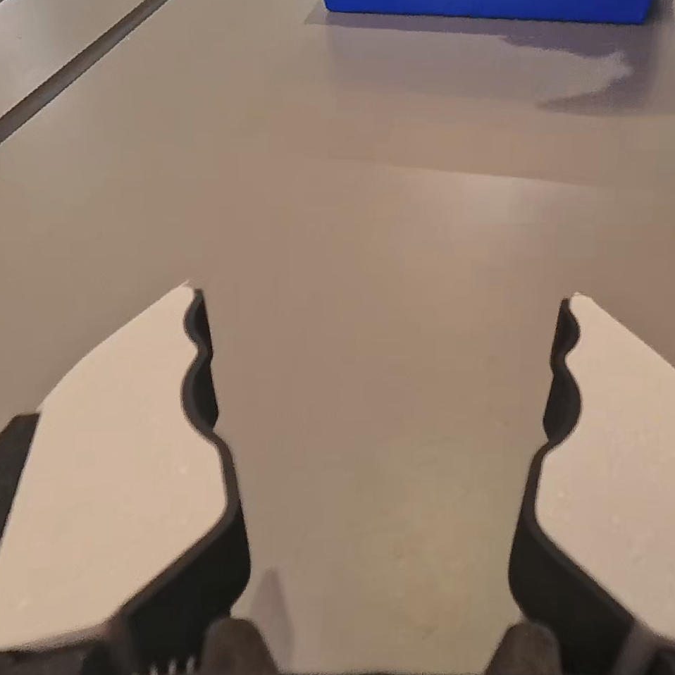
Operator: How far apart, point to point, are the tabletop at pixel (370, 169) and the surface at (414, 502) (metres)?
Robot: 0.216 m.
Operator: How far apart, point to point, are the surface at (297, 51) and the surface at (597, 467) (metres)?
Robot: 0.462 m.
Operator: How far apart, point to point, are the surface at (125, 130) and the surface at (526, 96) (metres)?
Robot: 0.283 m.
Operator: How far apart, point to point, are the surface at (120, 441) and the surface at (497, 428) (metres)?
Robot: 0.178 m.
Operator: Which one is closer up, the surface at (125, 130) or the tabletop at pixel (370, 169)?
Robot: The tabletop at pixel (370, 169).
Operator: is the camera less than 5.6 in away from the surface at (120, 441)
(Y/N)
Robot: Y.
